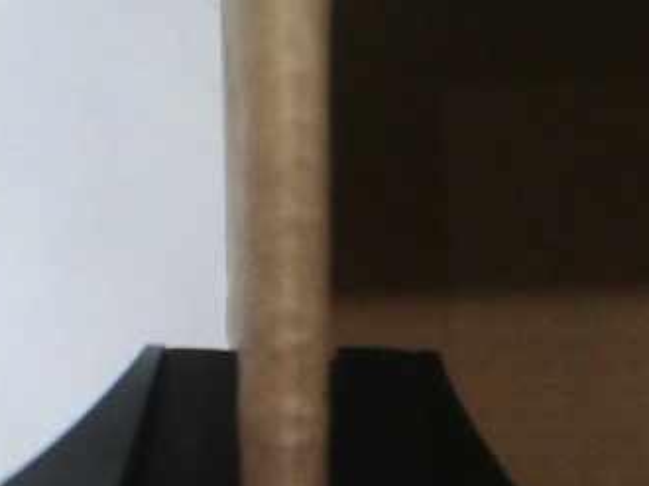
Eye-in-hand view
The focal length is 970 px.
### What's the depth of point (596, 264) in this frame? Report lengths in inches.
About 13.3 in.

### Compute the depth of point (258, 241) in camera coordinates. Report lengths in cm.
Close to 9.0 cm.

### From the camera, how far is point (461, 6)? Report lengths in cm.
Point (461, 6) sits about 34.6 cm away.

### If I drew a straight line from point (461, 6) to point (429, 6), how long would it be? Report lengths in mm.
The distance is about 11 mm.

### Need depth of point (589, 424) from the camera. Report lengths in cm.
It's about 33.1 cm away.

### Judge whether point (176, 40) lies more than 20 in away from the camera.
no

